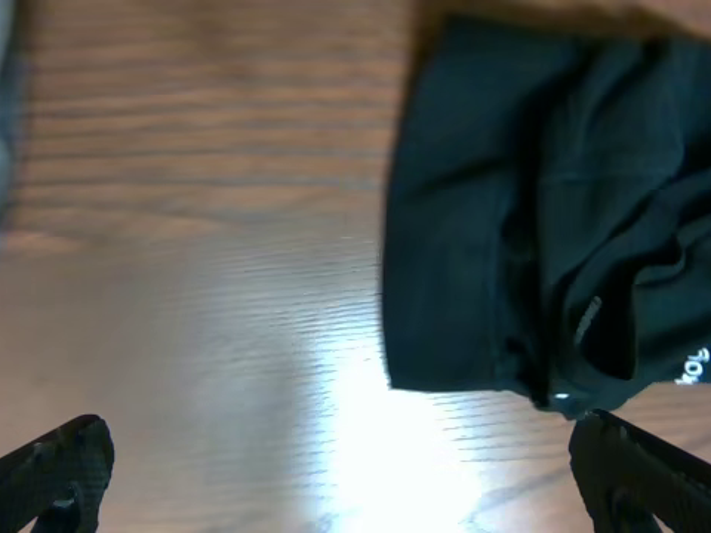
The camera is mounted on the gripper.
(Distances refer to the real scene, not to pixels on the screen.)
[request] What is the Euclidean distance between the spot at pixel (233, 187) and the spot at pixel (203, 76)?
[reply] The spot at pixel (203, 76) lies at a distance from the spot at pixel (233, 187) of about 55 mm.
[request] Check whether the distance from the camera to the spot at pixel (470, 443) exceeds 150 mm. (yes/no)
[reply] yes
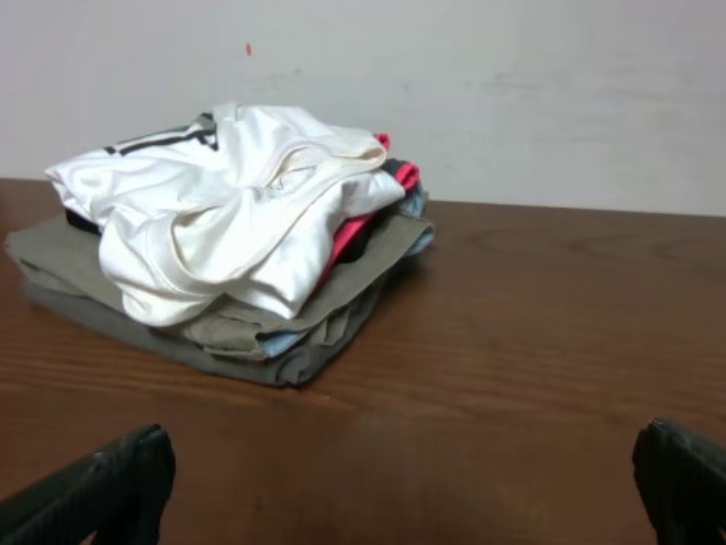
[request] What is the Euclidean distance between the spot at pixel (617, 133) and the spot at pixel (229, 486)?
[reply] The spot at pixel (229, 486) lies at a distance from the spot at pixel (617, 133) of about 525 mm.
[request] Check whether the distance from the camera to the spot at pixel (61, 73) exceeds 900 mm. (yes/no)
[reply] no
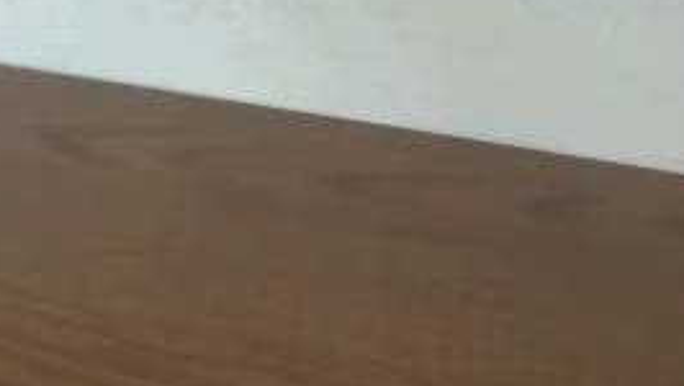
[request] What is the Euclidean distance between the spot at pixel (669, 165) and the spot at pixel (237, 214)?
[reply] The spot at pixel (237, 214) lies at a distance from the spot at pixel (669, 165) of about 306 mm.
[request] Check whether the distance from the camera to the spot at pixel (237, 214) exceeds 1000 mm. (yes/no)
[reply] no
